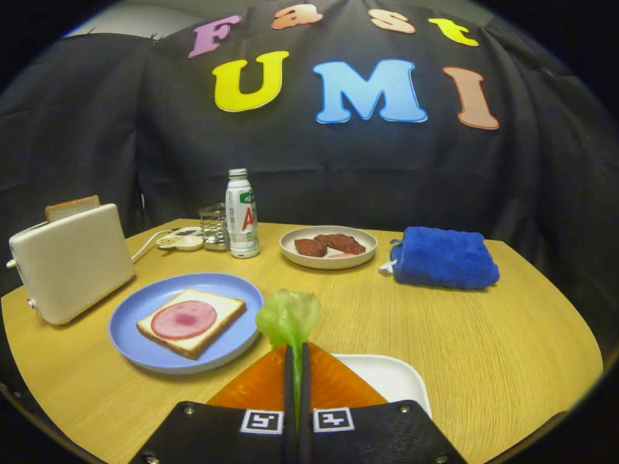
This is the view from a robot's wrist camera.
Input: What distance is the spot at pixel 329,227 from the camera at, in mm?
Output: 600
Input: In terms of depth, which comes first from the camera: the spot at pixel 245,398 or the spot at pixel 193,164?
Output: spot at pixel 245,398
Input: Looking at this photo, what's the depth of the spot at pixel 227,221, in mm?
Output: 487
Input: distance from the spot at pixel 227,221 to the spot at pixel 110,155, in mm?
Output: 853
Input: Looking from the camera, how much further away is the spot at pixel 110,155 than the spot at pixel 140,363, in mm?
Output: 598
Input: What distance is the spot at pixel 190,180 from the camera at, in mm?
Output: 872
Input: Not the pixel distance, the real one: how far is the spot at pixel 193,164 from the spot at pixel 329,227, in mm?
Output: 638
